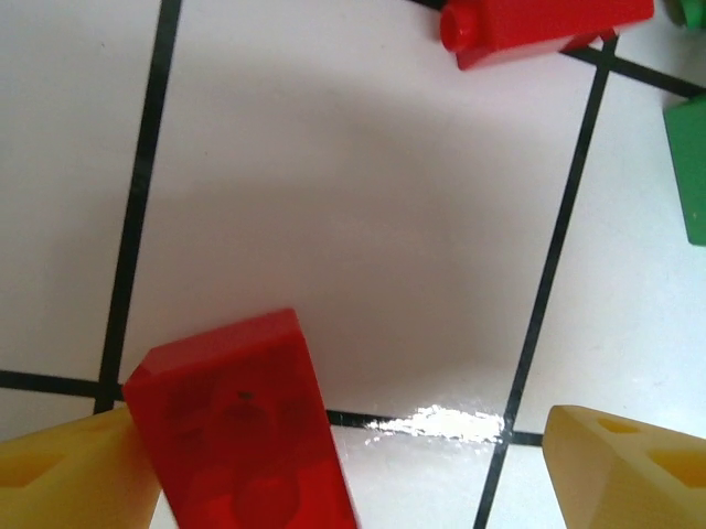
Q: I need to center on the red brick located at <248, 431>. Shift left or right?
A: Left
